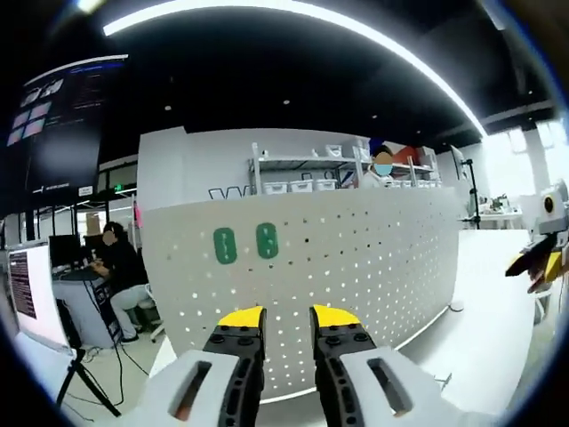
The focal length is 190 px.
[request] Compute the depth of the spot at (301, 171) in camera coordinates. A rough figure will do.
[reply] Somewhere near 293 cm.
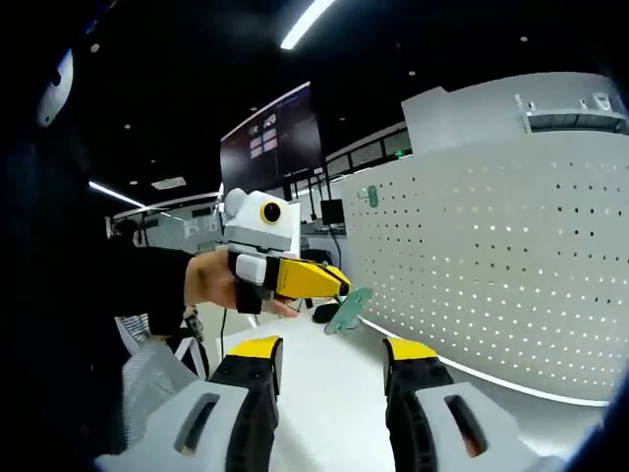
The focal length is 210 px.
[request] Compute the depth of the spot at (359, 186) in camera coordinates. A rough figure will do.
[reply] Somewhere near 43 cm.
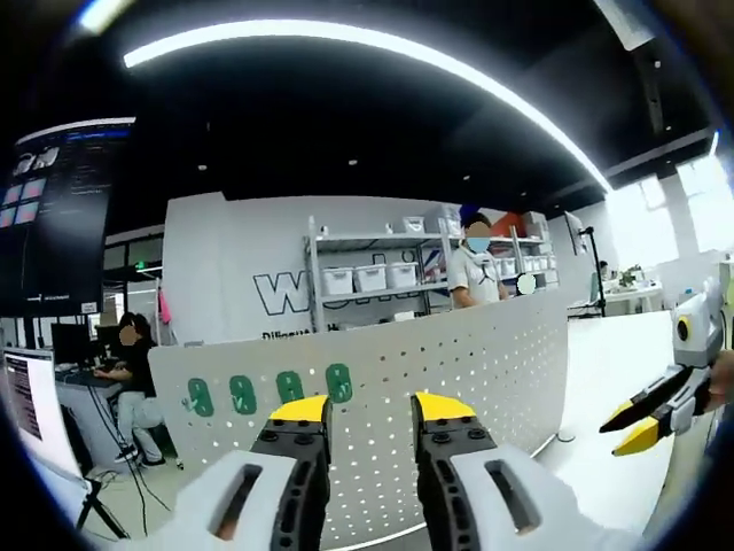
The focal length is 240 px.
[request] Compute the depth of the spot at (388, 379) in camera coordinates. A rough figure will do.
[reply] Somewhere near 26 cm.
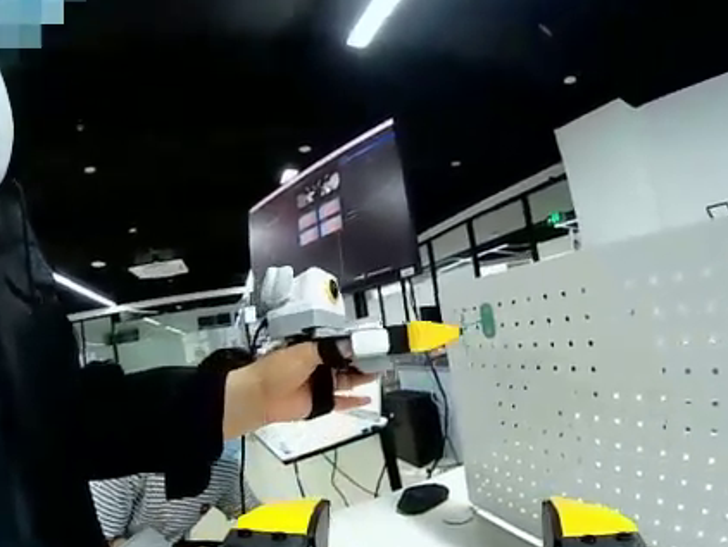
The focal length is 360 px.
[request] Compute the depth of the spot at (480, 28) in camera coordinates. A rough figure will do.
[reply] Somewhere near 174 cm.
